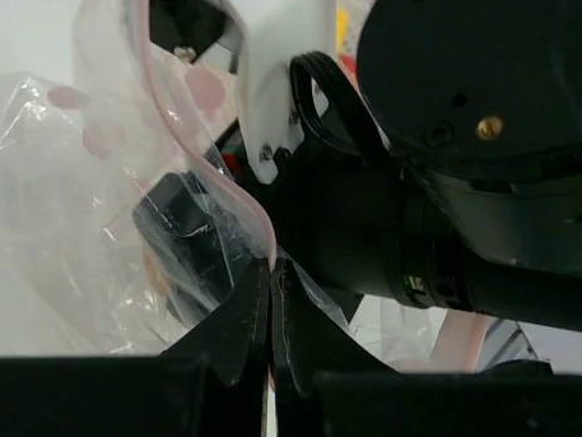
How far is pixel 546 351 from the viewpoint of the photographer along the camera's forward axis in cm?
71.4

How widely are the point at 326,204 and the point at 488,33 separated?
9.2 cm

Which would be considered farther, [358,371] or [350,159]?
[350,159]

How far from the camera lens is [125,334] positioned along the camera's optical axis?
334 millimetres

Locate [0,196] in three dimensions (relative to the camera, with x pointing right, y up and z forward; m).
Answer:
(-0.193, 0.014, 0.319)

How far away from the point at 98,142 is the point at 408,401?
0.389 meters

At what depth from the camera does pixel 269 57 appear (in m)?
0.143

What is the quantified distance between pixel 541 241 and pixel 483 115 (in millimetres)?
30

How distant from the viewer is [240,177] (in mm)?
163

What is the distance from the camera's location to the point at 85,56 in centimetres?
41.4

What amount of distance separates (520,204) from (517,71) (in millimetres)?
23

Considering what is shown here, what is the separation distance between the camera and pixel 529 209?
8.8cm

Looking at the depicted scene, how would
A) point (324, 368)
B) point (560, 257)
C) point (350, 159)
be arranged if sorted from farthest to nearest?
point (350, 159)
point (560, 257)
point (324, 368)

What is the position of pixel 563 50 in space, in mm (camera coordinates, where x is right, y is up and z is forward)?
(41, 25, 76)

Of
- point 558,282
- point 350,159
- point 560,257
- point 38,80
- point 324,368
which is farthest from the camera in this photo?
point 38,80

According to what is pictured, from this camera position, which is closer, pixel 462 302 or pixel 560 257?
pixel 560 257

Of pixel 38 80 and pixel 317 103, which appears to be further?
pixel 38 80

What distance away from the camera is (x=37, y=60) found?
1.266 feet

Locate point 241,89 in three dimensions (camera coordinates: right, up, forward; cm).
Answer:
(-1.5, 3.8, 14.4)

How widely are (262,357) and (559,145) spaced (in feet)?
0.188

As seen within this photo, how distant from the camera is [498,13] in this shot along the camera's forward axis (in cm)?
8.2

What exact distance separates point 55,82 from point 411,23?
0.374 m

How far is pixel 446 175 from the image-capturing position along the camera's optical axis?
3.57 inches
